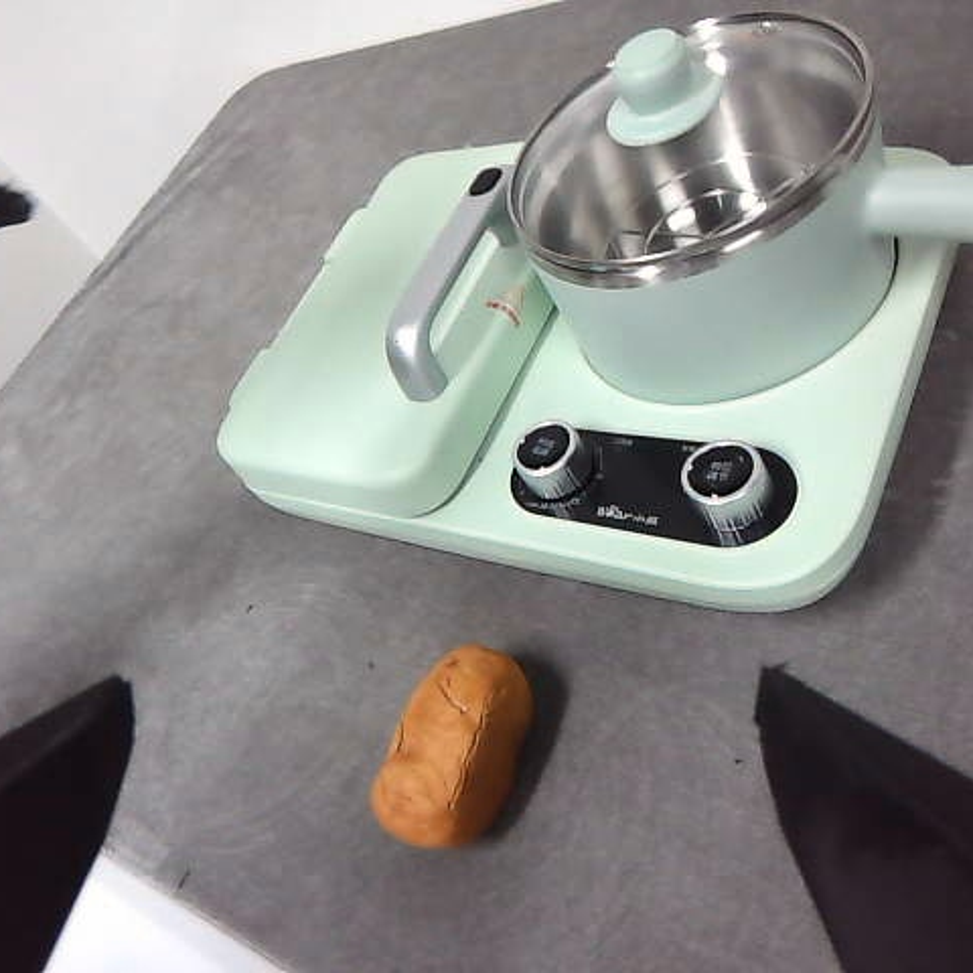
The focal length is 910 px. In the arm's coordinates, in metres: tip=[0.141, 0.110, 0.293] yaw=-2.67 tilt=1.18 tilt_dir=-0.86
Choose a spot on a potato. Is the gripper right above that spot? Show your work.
Potato: at (442, 781)
Where the gripper would land: below the image
Error right in the image ≈ -0.127 m
Error up in the image ≈ 0.106 m
Image right, in the arm's axes = (cos(yaw), sin(yaw)) = (cos(-2.67), sin(-2.67)) = (-0.891, -0.454)
Image up, in the arm's axes = (-sin(yaw), cos(yaw)) = (0.454, -0.891)
Move = error right * image right + error up * image up = -0.127 * (-0.891, -0.454) + 0.106 * (0.454, -0.891) = (0.161, -0.037) m
Goal = tip + move = (0.141, 0.110) + (0.161, -0.037) = (0.302, 0.073) m
Distance to move = sqrt(0.161^2 + (-0.037)^2) = 0.165 m
Lined up (within 0.02 m)? 0.165 >= 0.02, so no
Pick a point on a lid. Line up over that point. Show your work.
Lid: at (686, 153)
Where the gripper would land: below the image
Error right in the image ≈ 0.047 m
Error up in the image ≈ 0.306 m
Image right, in the arm's axes = (cos(yaw), sin(yaw)) = (cos(-2.67), sin(-2.67)) = (-0.891, -0.454)
Image up, in the arm's axes = (-sin(yaw), cos(yaw)) = (0.454, -0.891)
Move = error right * image right + error up * image up = 0.047 * (-0.891, -0.454) + 0.306 * (0.454, -0.891) = (0.097, -0.294) m
Goal = tip + move = (0.141, 0.110) + (0.097, -0.294) = (0.238, -0.184) m
Distance to move = sqrt(0.097^2 + (-0.294)^2) = 0.310 m
Lined up already (within 0.02 m)? 0.310 >= 0.02, so no
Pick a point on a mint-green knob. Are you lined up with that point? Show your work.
Mint-green knob: at (667, 90)
Where the gripper would land: below the image
Error right in the image ≈ 0.050 m
Error up in the image ≈ 0.300 m
Image right, in the arm's axes = (cos(yaw), sin(yaw)) = (cos(-2.67), sin(-2.67)) = (-0.891, -0.454)
Image up, in the arm's axes = (-sin(yaw), cos(yaw)) = (0.454, -0.891)
Move = error right * image right + error up * image up = 0.050 * (-0.891, -0.454) + 0.300 * (0.454, -0.891) = (0.092, -0.290) m
Goal = tip + move = (0.141, 0.110) + (0.092, -0.290) = (0.233, -0.180) m
Distance to move = sqrt(0.092^2 + (-0.290)^2) = 0.304 m
Lined up (within 0.02 m)? 0.304 >= 0.02, so no
